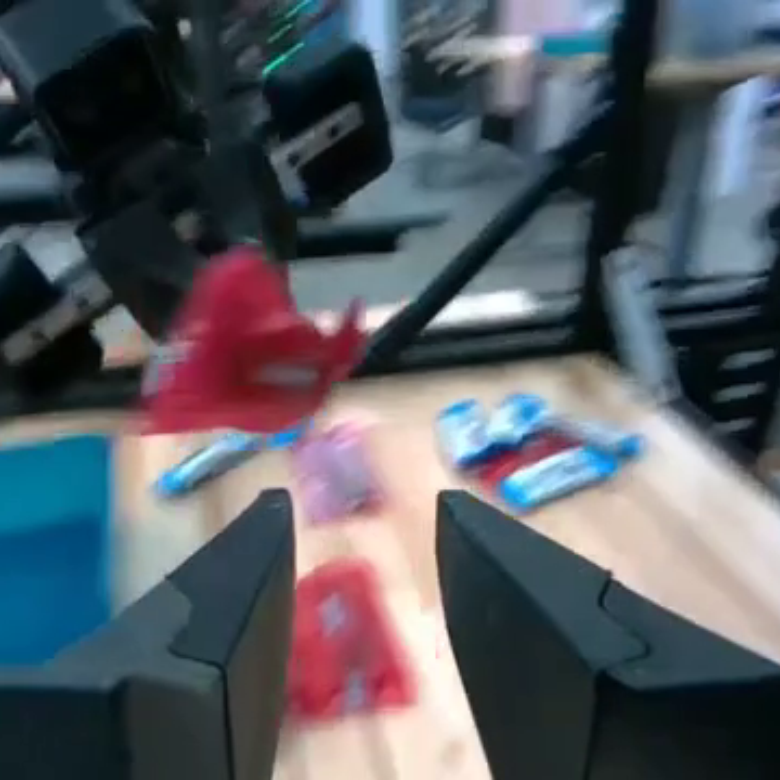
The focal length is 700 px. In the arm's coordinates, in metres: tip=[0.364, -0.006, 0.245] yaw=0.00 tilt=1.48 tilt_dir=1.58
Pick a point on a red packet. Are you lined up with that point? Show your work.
Red packet: at (347, 664)
Spot straight below the gripper: below the picture
Error right in the picture ≈ -0.002 m
Error up in the picture ≈ 0.193 m
Picture right, in the arm's axes = (cos(yaw), sin(yaw)) = (cos(0.00), sin(0.00)) = (1.000, 0.000)
Picture up, in the arm's axes = (-sin(yaw), cos(yaw)) = (0.000, 1.000)
Move = error right × picture right + error up × picture up = -0.002 × (1.000, 0.000) + 0.193 × (0.000, 1.000) = (-0.002, 0.193) m
New position = tip + move = (0.364, -0.006) + (-0.002, 0.193) = (0.362, 0.187) m
Distance to move = √((-0.002)² + 0.193²) = 0.193 m
Lined up (within 0.02 m)? 0.193 ≥ 0.02, so no
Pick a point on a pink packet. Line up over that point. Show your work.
Pink packet: at (336, 479)
Spot straight below the gripper: below the picture
Error right in the picture ≈ -0.001 m
Error up in the picture ≈ 0.372 m
Picture right, in the arm's axes = (cos(yaw), sin(yaw)) = (cos(0.00), sin(0.00)) = (1.000, 0.000)
Picture up, in the arm's axes = (-sin(yaw), cos(yaw)) = (0.000, 1.000)
Move = error right × picture right + error up × picture up = -0.001 × (1.000, 0.000) + 0.372 × (0.000, 1.000) = (-0.001, 0.372) m
New position = tip + move = (0.364, -0.006) + (-0.001, 0.372) = (0.363, 0.366) m
Distance to move = √((-0.001)² + 0.372²) = 0.372 m
Lined up before the move (within 0.02 m)? 0.372 ≥ 0.02, so no
